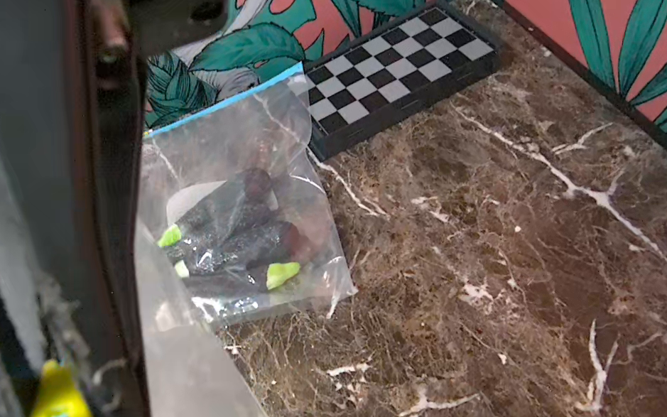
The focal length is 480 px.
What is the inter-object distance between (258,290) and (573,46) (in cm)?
50.0

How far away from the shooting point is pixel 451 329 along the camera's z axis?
1.625ft

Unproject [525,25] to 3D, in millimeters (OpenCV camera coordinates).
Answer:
(243, -226, 764)

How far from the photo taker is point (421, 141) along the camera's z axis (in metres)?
0.64

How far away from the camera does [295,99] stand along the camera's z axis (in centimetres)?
63.3

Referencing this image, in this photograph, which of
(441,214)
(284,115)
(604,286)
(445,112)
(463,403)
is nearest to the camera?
(463,403)

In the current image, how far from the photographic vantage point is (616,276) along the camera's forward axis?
0.52 metres

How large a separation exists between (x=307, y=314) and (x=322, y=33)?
1.449ft

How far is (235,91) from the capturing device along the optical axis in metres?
0.77

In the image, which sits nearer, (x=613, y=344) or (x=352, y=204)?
(x=613, y=344)

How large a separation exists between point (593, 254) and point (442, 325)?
0.16 metres

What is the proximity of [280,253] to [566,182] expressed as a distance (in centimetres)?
30.6

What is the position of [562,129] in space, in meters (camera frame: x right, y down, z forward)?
(0.241, -0.077, 0.630)

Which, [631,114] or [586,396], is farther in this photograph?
[631,114]

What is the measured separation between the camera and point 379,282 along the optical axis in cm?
52.8

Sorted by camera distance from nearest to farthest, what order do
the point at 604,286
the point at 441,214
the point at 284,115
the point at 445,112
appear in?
the point at 604,286 → the point at 441,214 → the point at 284,115 → the point at 445,112

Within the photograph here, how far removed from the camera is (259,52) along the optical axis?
744mm

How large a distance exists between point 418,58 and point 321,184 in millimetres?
212

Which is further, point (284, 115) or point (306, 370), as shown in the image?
point (284, 115)

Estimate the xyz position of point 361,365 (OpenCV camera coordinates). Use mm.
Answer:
(23, 143, 475)

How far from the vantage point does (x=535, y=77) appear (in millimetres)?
682

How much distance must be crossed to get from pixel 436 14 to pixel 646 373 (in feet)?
1.49

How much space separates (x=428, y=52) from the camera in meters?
0.67
